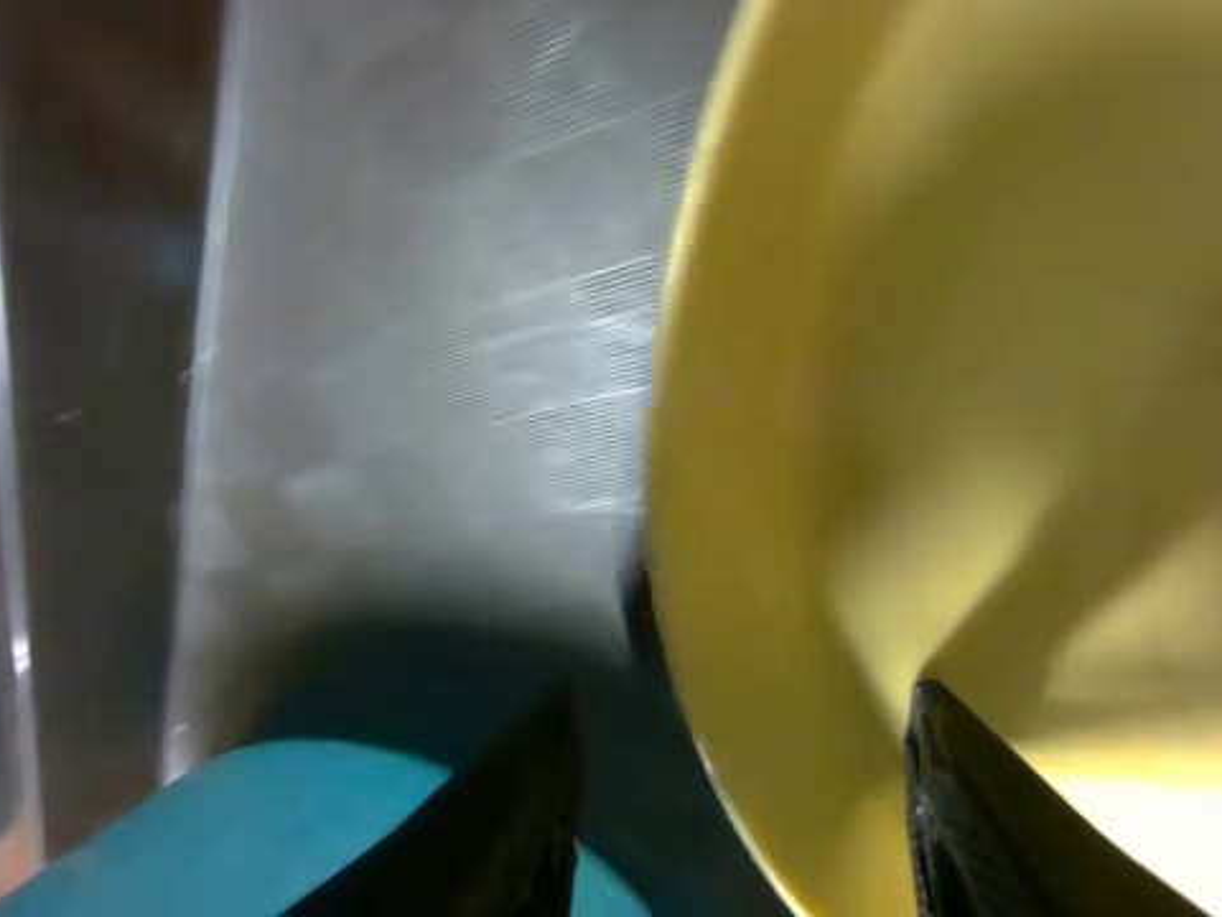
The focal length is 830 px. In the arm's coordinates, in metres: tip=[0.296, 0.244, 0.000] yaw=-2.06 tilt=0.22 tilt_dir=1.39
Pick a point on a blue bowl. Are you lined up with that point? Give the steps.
Blue bowl: at (301, 829)
Going straight down, the gripper lands at: (724, 758)
Offset right in the picture ~ -0.059 m
Offset up in the picture ~ -0.025 m
Picture right, in the arm's axes = (cos(yaw), sin(yaw)) = (cos(-2.06), sin(-2.06)) = (-0.470, -0.883)
Picture up, in the arm's axes = (-sin(yaw), cos(yaw)) = (0.883, -0.470)
Move = offset right * picture right + offset up * picture up = -0.059 * (-0.470, -0.883) + (-0.025) * (0.883, -0.470) = (0.006, 0.064) m
Target = tip + move = (0.296, 0.244) + (0.006, 0.064) = (0.302, 0.308) m
Length of the move = sqrt(0.006**2 + 0.064**2) = 0.064 m
Lined up (within 0.02 m)? 0.064 >= 0.02, so no
